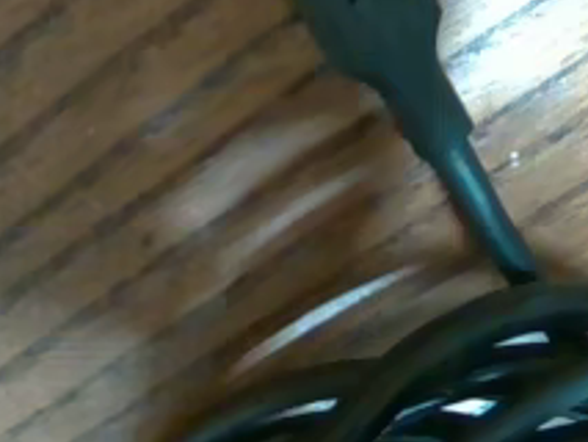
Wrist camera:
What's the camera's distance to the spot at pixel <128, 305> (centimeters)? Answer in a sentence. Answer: Seen from the camera, the spot at pixel <128, 305> lies at a depth of 10.9 centimeters.
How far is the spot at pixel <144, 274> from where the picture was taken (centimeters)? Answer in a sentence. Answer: The distance between the lens and the spot at pixel <144, 274> is 10.7 centimeters.
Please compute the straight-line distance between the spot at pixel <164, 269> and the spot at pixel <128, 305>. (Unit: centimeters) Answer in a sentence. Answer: The spot at pixel <128, 305> lies at a distance from the spot at pixel <164, 269> of about 0.6 centimeters.
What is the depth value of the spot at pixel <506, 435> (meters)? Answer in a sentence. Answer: The spot at pixel <506, 435> appears at a camera distance of 0.097 meters.
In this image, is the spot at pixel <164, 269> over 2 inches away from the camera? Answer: yes
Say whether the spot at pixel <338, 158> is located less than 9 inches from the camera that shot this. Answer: yes
